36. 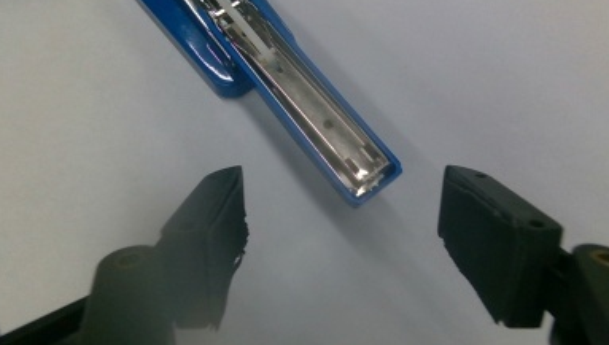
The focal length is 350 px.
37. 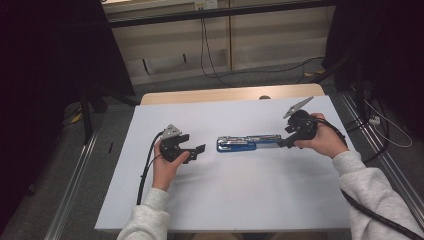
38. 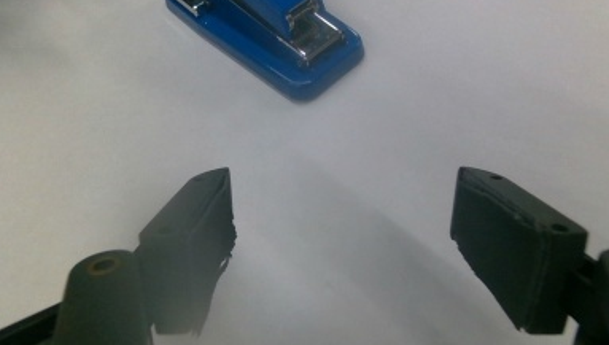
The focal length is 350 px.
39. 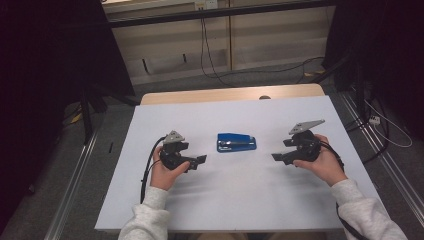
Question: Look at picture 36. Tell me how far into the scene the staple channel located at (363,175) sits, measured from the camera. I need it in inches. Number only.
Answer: 4.9

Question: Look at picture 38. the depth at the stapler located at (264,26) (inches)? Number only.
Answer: 6.7

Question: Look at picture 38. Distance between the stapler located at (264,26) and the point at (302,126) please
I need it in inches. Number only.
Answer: 2.1

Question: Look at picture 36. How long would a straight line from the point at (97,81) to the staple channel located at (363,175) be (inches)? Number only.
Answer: 5.8

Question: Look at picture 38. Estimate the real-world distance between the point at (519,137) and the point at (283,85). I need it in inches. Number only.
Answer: 4.3

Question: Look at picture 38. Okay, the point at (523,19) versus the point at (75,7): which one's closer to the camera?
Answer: point at (523,19)

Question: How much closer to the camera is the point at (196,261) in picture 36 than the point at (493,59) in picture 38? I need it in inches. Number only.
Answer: 4.1

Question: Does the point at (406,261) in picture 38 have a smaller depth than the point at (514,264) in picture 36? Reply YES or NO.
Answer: NO.

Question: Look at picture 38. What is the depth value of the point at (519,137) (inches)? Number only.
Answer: 5.9

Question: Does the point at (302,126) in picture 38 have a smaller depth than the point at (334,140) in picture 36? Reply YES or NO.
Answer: NO.

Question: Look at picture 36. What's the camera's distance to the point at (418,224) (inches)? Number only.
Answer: 6.2

